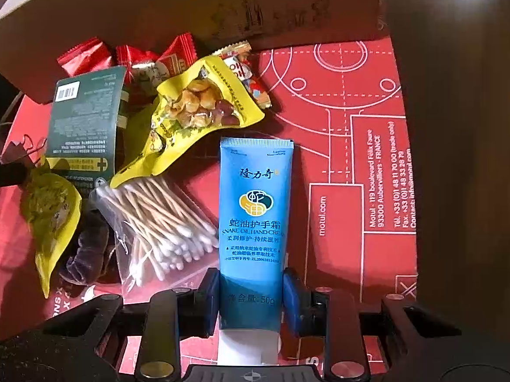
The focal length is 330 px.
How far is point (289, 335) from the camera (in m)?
0.17
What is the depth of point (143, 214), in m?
0.19
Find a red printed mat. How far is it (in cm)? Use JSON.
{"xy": [362, 157], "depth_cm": 20.2}
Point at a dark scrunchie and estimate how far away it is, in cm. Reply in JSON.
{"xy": [87, 258], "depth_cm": 18.9}
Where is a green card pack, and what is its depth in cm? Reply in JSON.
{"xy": [85, 118], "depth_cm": 21.9}
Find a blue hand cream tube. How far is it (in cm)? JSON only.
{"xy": [255, 201], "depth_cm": 15.0}
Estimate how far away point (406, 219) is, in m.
0.18
